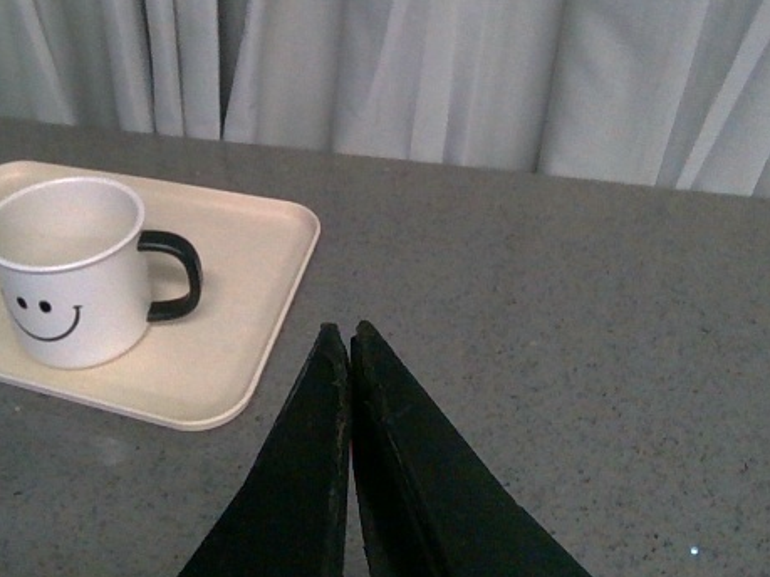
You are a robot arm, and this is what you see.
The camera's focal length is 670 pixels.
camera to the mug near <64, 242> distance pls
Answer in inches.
17.5

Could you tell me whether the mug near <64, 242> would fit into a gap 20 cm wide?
yep

